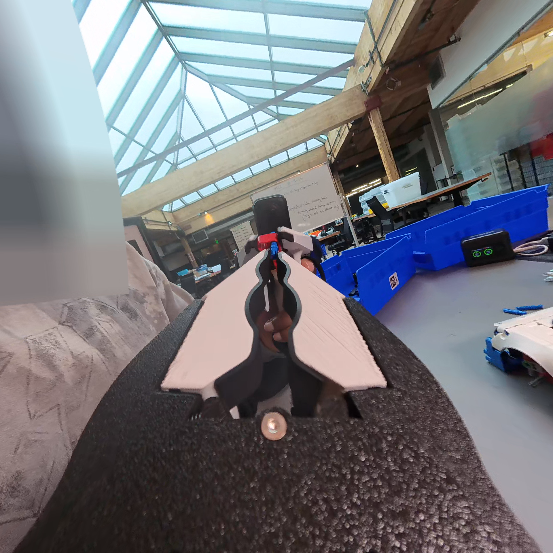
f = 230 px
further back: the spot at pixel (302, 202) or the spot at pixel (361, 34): spot at pixel (361, 34)
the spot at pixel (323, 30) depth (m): 4.46
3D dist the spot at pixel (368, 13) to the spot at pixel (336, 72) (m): 0.96
